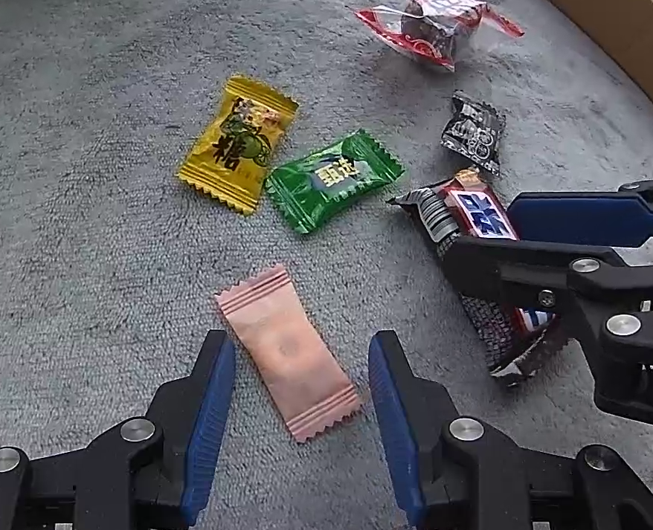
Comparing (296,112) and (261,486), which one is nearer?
(261,486)

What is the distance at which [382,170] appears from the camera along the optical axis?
0.518ft

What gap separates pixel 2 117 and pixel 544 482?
19.6 cm

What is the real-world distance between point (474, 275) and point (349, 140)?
6.7 centimetres

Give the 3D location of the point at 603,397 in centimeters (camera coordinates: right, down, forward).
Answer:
(5.4, 2.7, 7.4)

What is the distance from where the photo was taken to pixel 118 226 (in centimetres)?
13.1

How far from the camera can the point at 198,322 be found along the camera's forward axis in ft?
0.41

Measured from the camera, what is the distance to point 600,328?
0.257 feet

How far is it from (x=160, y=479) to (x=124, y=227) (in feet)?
0.28

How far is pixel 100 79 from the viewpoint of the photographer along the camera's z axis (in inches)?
5.93

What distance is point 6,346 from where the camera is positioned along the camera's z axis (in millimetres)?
107

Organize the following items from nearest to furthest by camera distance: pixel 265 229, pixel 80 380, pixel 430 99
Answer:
pixel 80 380 → pixel 265 229 → pixel 430 99

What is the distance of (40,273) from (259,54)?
0.12 meters

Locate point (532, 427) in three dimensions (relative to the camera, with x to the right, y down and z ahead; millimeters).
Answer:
(70, 56, 138)

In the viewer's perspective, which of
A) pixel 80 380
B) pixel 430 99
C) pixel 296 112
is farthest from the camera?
pixel 430 99

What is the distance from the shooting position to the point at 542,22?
9.97 inches

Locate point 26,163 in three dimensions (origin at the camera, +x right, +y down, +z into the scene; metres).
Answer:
(-0.103, -0.033, 0.130)

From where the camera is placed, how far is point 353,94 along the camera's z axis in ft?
0.58

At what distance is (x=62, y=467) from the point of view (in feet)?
0.22

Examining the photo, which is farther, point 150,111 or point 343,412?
point 150,111

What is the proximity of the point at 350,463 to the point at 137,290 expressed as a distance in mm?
78

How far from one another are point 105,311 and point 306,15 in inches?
6.26
